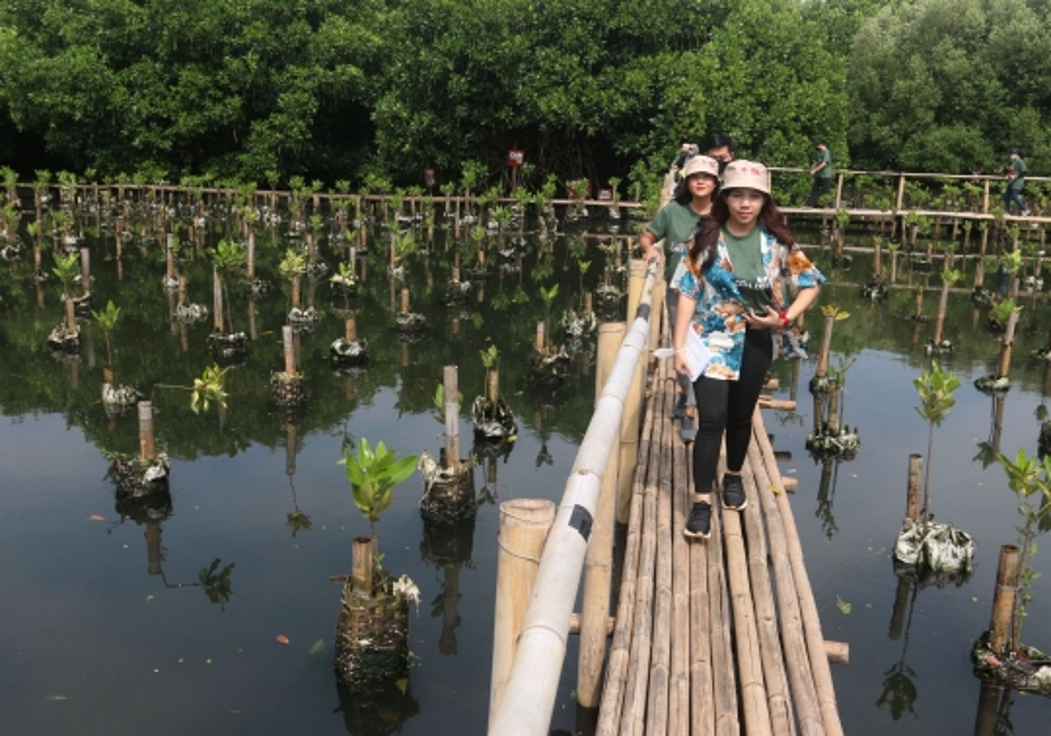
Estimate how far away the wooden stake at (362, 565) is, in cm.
610.4
